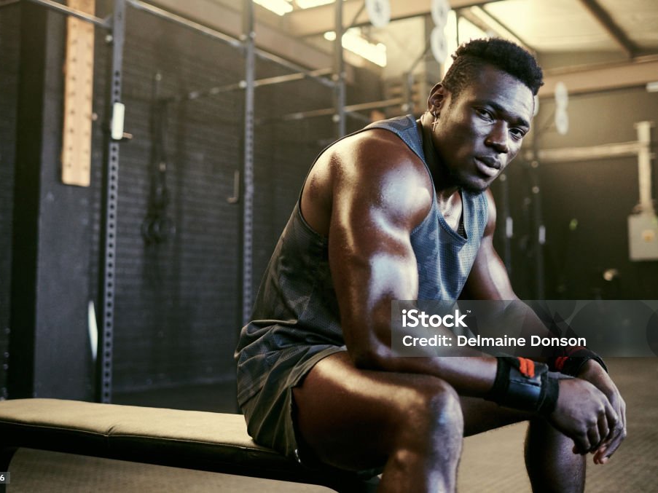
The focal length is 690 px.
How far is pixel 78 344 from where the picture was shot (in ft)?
14.6

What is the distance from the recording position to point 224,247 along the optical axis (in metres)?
6.14

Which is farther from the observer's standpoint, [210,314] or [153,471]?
[210,314]

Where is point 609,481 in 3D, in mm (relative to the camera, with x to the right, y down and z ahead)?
(1047, 878, 2595)

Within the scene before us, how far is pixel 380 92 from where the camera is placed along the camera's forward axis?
827 centimetres

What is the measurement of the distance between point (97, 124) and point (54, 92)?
2.14ft

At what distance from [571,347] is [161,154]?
449 centimetres

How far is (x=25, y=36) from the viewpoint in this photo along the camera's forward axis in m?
4.40

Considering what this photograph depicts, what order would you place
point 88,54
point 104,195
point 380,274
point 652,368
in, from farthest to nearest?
point 652,368 > point 88,54 > point 104,195 > point 380,274

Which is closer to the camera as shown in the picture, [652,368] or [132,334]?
[132,334]

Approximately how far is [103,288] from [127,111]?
94.8 inches

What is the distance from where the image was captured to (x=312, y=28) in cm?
722

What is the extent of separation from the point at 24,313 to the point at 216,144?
2.43 meters

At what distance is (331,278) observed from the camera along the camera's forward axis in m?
1.33

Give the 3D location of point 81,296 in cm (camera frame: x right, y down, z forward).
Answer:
(-162, 32, 451)

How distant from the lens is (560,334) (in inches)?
62.7

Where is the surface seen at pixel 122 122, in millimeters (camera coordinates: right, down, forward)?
(-1014, -607, 3370)

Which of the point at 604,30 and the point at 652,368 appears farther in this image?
the point at 604,30

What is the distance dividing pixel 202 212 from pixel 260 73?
168 centimetres

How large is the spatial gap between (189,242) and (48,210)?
1.60 meters

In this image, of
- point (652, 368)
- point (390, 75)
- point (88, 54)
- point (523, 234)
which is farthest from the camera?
point (523, 234)

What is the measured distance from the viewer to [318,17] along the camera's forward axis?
23.5 ft

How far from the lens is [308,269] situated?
1.38 meters
